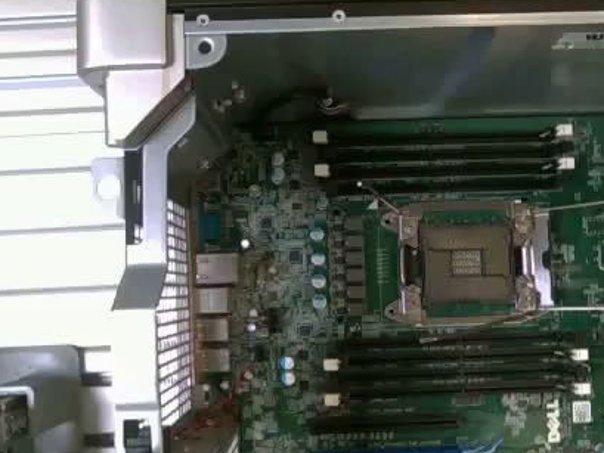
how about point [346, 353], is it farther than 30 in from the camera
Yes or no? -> No.
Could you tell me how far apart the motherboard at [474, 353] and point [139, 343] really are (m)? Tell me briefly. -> Straight-line distance, the motherboard at [474, 353] to point [139, 343]: 0.219 m.
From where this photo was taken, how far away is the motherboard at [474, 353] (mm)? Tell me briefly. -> From the viewpoint of this photo, the motherboard at [474, 353] is 348 mm away.
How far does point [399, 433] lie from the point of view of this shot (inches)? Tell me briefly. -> The camera sees point [399, 433] at a depth of 13.6 in.
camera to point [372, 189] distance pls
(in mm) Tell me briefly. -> Point [372, 189] lies at roughly 363 mm from the camera.
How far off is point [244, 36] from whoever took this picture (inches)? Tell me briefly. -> Point [244, 36] sits 8.8 in from the camera.
